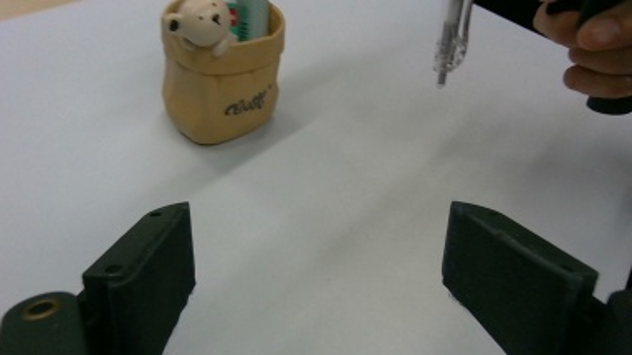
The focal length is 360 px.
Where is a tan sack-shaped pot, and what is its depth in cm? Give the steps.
Pixel: (219, 89)
Edges: (166, 74), (277, 74)
Size in pixels = 277 - 166 = 111 px
Actual size ≈ 7.3 cm
Depth = focal length * actual size / size in pixels = 360 * 7.3 / 111 = 23.7 cm
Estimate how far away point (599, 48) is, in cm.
17.9
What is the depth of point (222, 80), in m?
0.218
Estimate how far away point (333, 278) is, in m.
0.212
